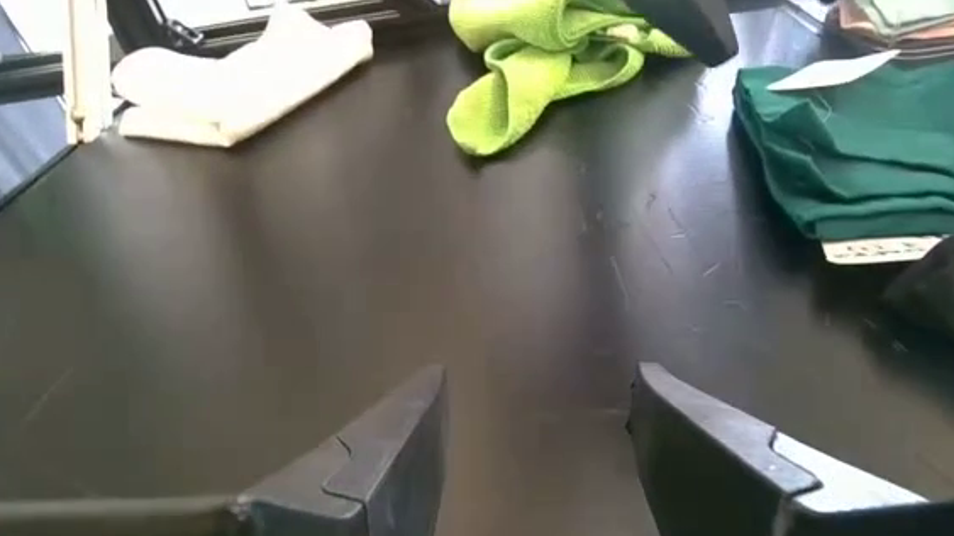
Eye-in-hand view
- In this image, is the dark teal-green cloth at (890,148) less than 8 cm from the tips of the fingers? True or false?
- False
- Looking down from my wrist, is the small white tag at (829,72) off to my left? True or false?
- False
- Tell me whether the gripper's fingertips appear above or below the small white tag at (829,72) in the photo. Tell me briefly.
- The gripper's fingertips appear below the small white tag at (829,72) in the photo.
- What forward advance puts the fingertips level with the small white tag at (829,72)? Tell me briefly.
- 15.5 cm or so.
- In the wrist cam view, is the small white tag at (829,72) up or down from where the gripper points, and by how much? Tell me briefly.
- Target offset 6.3 cm up.
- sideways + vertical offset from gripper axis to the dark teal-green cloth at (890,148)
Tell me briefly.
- Move the gripper 13.0 cm right and 3.6 cm up.
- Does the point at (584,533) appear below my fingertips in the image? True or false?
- True.
